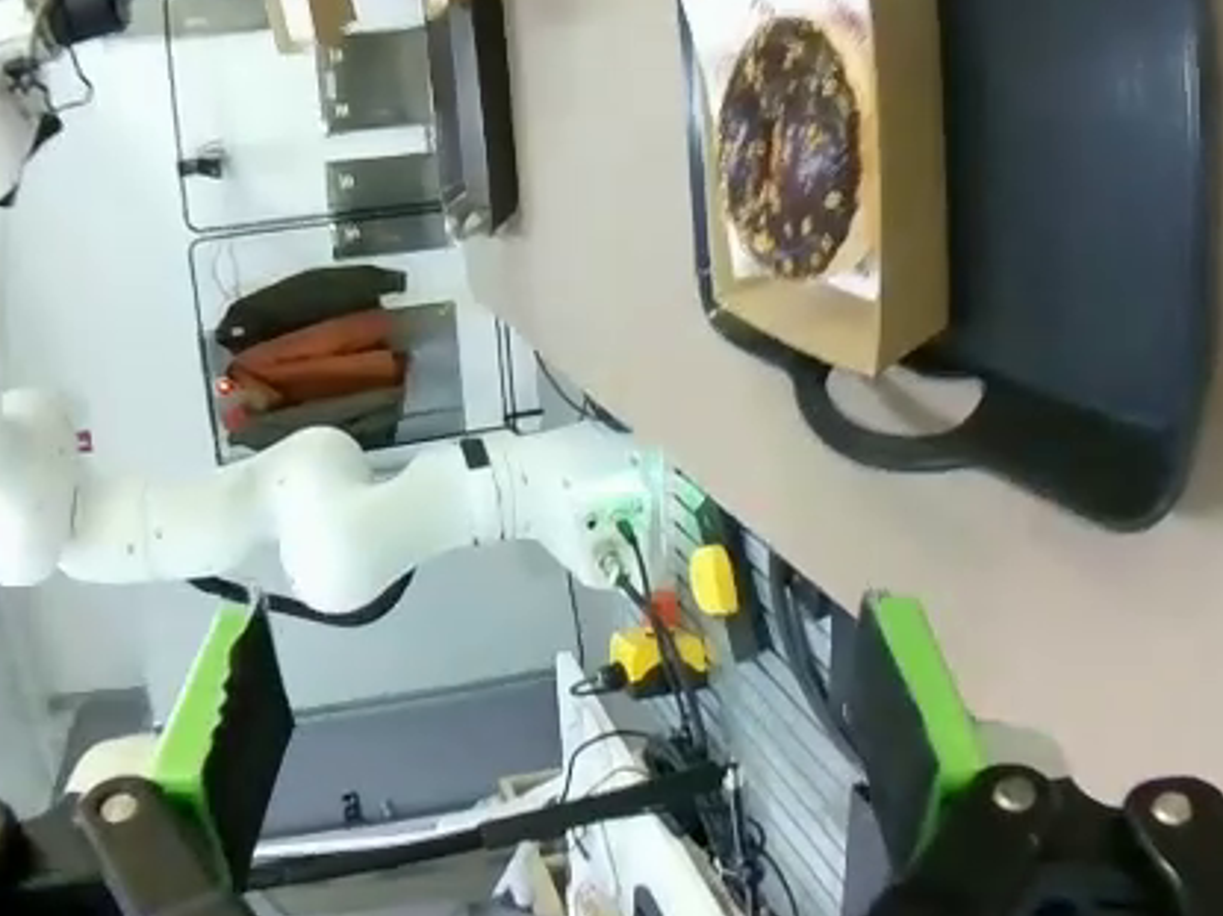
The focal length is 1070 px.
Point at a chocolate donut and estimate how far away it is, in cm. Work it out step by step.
Position in the image: (791, 104)
Endpoints: (789, 19), (789, 275)
Size in the image = 275 − 19 = 256 px
True size ≈ 9.1 cm
Depth = focal length × true size ÷ size in the image = 1070 × 9.1 ÷ 256 = 38.0 cm
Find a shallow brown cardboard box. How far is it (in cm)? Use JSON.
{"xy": [864, 334], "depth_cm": 34.0}
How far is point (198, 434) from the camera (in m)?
4.48
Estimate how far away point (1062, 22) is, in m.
0.26
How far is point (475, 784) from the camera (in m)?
4.42
